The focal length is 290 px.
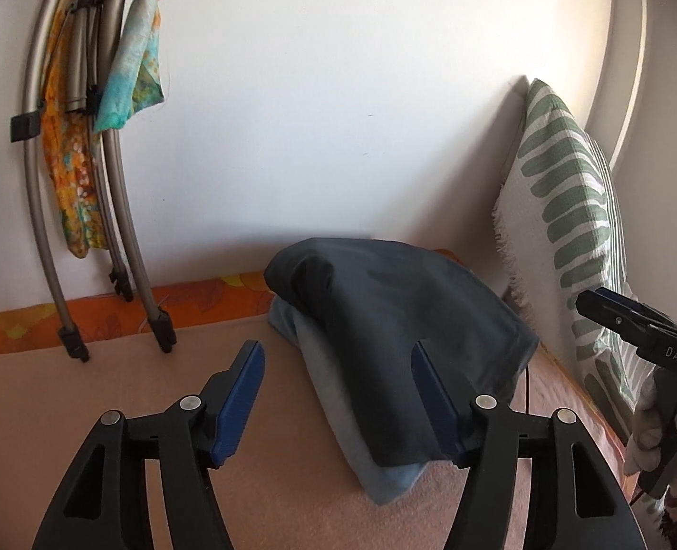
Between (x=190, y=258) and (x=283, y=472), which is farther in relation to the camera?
(x=190, y=258)

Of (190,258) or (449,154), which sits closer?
(190,258)

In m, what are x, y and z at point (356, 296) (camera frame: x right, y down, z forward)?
(0.017, 0.020, 0.276)

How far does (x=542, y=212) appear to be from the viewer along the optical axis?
1.354 feet

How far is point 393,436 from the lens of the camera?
195 mm

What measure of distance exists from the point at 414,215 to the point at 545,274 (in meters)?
0.271

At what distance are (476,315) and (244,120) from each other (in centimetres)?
33.9

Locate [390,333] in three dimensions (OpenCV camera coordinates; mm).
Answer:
(47, 54, 260)

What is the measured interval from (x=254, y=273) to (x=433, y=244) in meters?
0.393

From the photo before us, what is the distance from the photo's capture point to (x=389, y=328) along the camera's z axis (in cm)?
26.6

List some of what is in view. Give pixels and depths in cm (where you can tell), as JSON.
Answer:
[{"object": "orange patterned sheet", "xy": [106, 314], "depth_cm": 26.9}, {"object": "tan blanket", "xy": [82, 404]}, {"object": "folded blue garment", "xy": [382, 471], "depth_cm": 20.0}]

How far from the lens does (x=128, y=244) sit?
17.5 centimetres

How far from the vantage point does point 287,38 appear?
0.233 metres

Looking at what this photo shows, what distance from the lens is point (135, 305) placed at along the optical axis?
0.958ft

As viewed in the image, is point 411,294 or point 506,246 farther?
point 506,246

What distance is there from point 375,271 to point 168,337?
9.20 inches

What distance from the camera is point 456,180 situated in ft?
1.703

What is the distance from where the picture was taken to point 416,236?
56.8 centimetres
